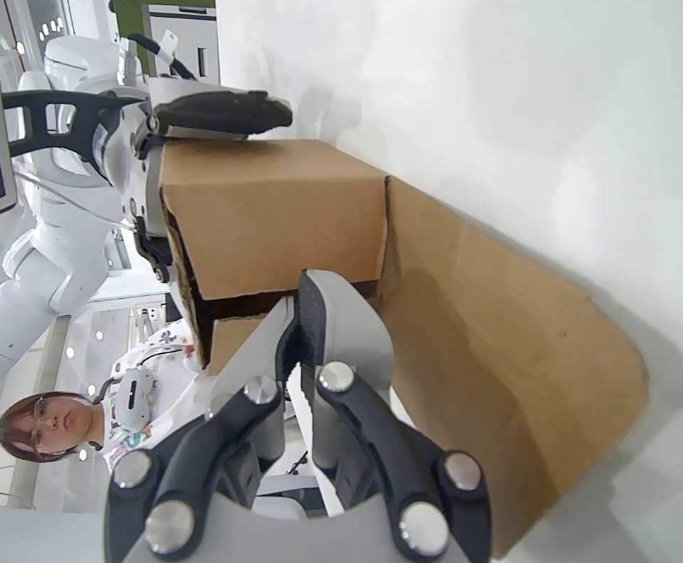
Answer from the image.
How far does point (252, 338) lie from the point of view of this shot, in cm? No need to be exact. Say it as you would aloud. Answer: Ten centimetres
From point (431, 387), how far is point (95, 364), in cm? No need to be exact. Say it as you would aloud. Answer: Five hundred eighty-four centimetres
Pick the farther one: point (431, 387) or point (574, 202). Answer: Point (431, 387)
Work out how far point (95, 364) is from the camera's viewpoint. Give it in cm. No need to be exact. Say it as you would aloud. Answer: Four hundred fifty-five centimetres
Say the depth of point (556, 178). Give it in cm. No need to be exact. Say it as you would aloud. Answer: Seven centimetres
